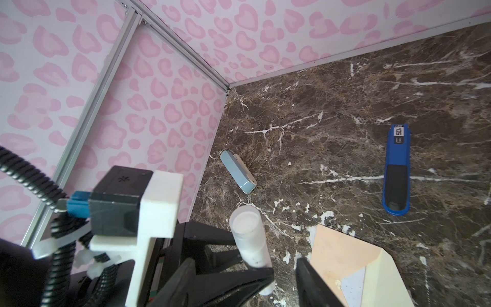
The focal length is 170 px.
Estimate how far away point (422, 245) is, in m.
0.274
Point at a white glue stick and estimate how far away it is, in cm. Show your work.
Position in the image: (249, 239)
Edge pixels: (241, 206), (257, 267)
Span in pixels = sqrt((257 - 241)**2 + (267 - 206)**2) = 63 px
True span ~ 5.1 cm
Depth = focal length * true span / span in pixels = 170 * 5.1 / 63 = 13.8 cm
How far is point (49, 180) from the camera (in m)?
0.107
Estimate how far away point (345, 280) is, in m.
0.318
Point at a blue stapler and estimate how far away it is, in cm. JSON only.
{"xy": [397, 170], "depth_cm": 27.9}
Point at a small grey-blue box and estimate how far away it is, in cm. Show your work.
Position in the image: (238, 172)
Edge pixels: (224, 150), (252, 190)
Span in pixels = sqrt((252 - 224)**2 + (190 - 150)**2) = 49 px
True span ~ 14.9 cm
Depth = focal length * true span / span in pixels = 170 * 14.9 / 49 = 51.7 cm
